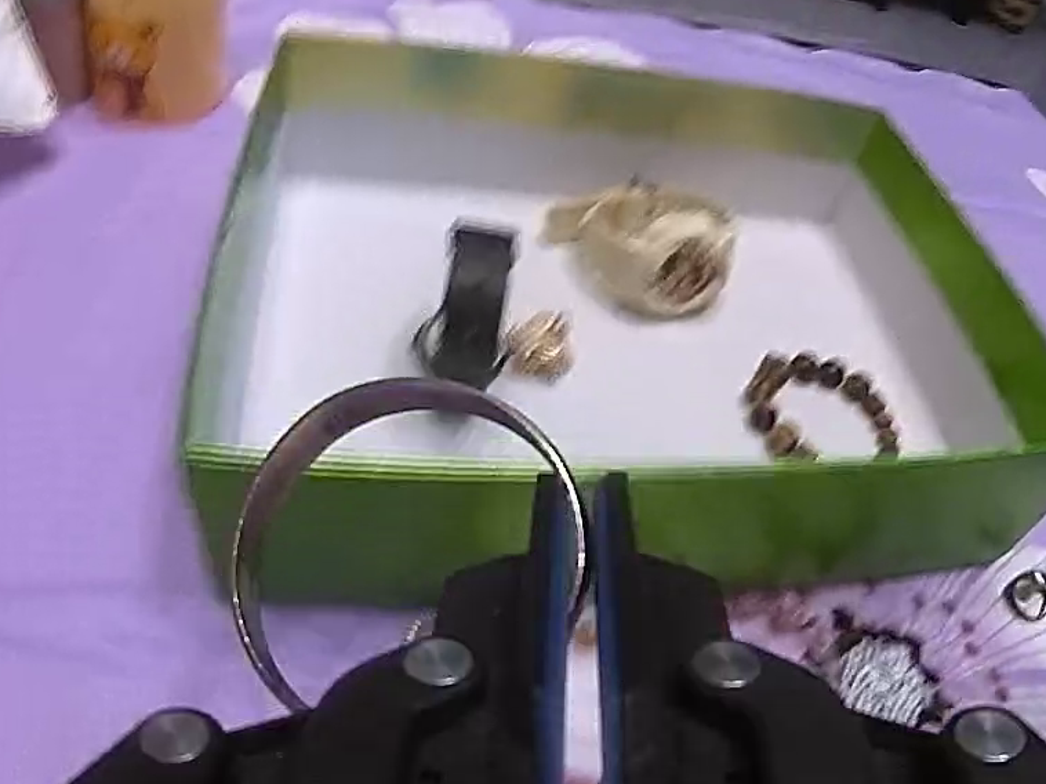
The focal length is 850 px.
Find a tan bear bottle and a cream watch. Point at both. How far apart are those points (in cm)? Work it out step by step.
Tan bear bottle: at (153, 0), depth ≈ 33.5 cm
Cream watch: at (654, 253), depth ≈ 32.6 cm
Offset in the image plane ≈ 24.9 cm
Depth offset = 33.5 − 32.6 = 0.9 cm
Total distance = √(offset in the image plane² + depth offset²) = √(24.9² + 0.9²) = 24.9 cm
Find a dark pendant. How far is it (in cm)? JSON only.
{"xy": [881, 670], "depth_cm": 24.5}
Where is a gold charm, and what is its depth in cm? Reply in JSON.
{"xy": [544, 343], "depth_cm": 30.8}
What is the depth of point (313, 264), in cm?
32.6
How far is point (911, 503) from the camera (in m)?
0.232
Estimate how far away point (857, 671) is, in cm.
24.3
